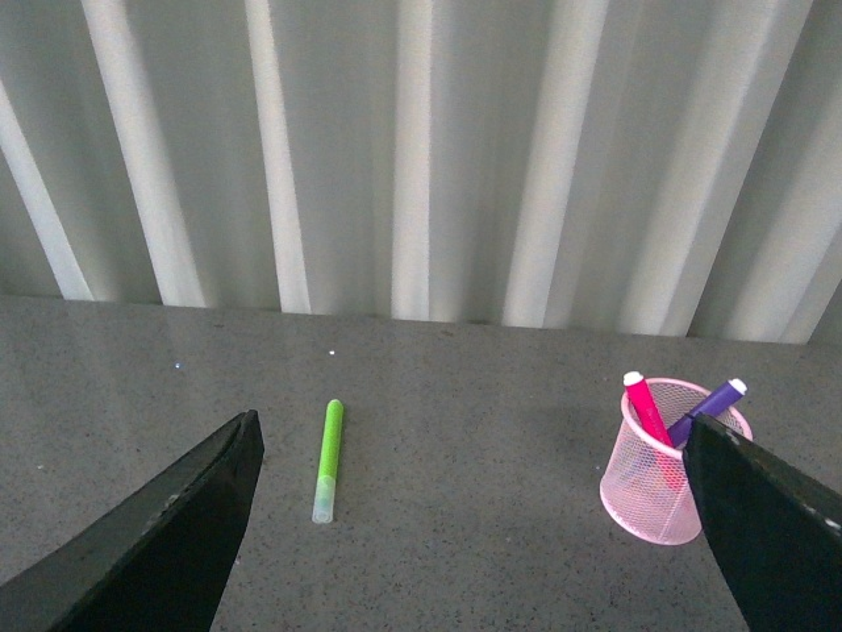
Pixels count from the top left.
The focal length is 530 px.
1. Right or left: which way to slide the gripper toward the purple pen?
right
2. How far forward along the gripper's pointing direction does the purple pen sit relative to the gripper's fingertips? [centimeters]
approx. 23.1 centimetres
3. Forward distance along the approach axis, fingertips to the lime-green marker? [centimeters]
approx. 22.7 centimetres
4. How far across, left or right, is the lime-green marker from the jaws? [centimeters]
left: 8.6 centimetres
